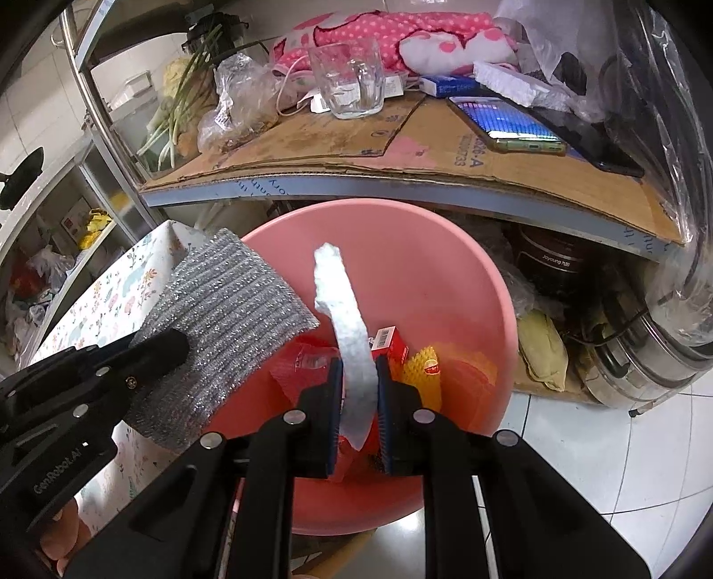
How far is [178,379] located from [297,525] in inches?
3.43

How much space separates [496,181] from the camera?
162 millimetres

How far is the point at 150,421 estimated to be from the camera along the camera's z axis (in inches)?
3.63

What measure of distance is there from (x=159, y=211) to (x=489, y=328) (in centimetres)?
64.5

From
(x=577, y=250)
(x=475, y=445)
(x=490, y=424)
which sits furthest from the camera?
(x=577, y=250)

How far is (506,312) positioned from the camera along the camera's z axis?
0.122m

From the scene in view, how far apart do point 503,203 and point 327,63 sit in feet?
0.732

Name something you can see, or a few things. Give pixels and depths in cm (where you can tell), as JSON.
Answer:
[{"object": "small red box", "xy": [391, 341], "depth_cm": 28.5}, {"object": "curved white foam strip", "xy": [343, 303], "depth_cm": 11.8}, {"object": "pink basin", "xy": [490, 267], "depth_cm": 14.0}, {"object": "red wrapper", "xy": [302, 360], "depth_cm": 28.5}, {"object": "dark cooker", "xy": [557, 262], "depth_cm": 38.5}, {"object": "steel pot", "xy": [646, 356]}]

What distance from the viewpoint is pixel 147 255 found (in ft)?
0.869

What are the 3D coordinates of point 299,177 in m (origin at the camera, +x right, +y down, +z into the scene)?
(-0.058, -0.114, 0.249)

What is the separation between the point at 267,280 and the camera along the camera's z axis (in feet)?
0.529

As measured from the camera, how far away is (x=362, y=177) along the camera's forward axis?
21.3 centimetres

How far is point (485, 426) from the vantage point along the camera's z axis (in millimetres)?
95

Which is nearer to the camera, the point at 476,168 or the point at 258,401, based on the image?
the point at 476,168

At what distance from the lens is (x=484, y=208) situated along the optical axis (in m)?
0.187

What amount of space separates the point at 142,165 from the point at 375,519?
1.998 ft

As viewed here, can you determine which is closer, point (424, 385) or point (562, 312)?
point (424, 385)

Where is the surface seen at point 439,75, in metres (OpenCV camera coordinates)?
(0.117, -0.313, 0.287)
